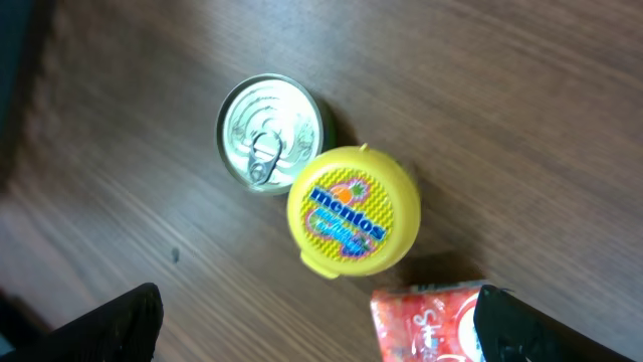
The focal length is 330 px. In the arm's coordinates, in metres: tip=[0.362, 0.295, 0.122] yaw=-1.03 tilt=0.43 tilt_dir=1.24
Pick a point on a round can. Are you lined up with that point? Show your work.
Round can: at (273, 132)
Where the gripper would land: (346, 255)
Offset right in the image ~ -0.061 m
Offset up in the image ~ 0.053 m
Image right, in the arm's axes = (cos(yaw), sin(yaw)) = (cos(-1.03), sin(-1.03)) = (0.515, -0.857)
Image up, in the arm's axes = (-sin(yaw), cos(yaw)) = (0.857, 0.515)
Move = offset right * image right + offset up * image up = -0.061 * (0.515, -0.857) + 0.053 * (0.857, 0.515) = (0.014, 0.080) m
New position = tip + move = (0.362, 0.295) + (0.014, 0.080) = (0.376, 0.375) m
Distance to move = sqrt(0.014**2 + 0.080**2) = 0.081 m
Lined up (within 0.02 m)? 0.081 >= 0.02, so no
